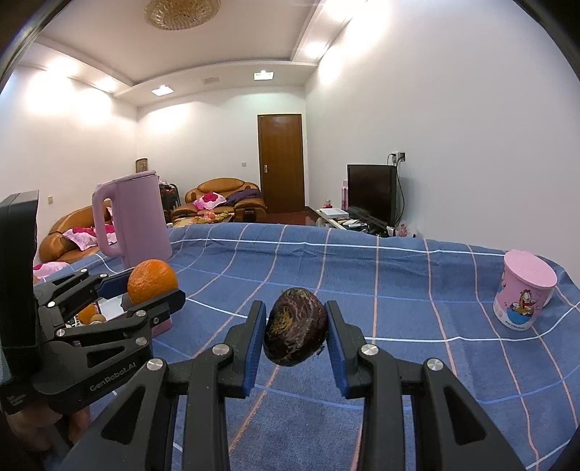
**nearer the camera? the spot at pixel <152, 120> or the television seen at <369, 194>
Tell me briefly.**
Should be the television seen at <369, 194>.

**Answer this for the image: the spot at pixel <349, 419> closer to the camera than the spot at pixel <303, 134>?**
Yep

**Estimate depth: the spot at pixel <129, 366>. Tell me briefly.**
That's 0.08 m.

**Report the depth value at the spot at pixel <203, 180>. Tell me briefly.**
4.00 m or so.

**How much distance separates the camera from the spot at pixel <210, 249>? Tell me briefly.**
It's 0.46 m away.

**What's the z-distance of the spot at pixel <368, 70> from the camera? Tell me briefly.**
The spot at pixel <368, 70> sits about 1.50 m away.

**The television seen at <369, 194> from the spot at pixel <303, 134>, distance? Tell me briefly.**
About 3.04 m apart.

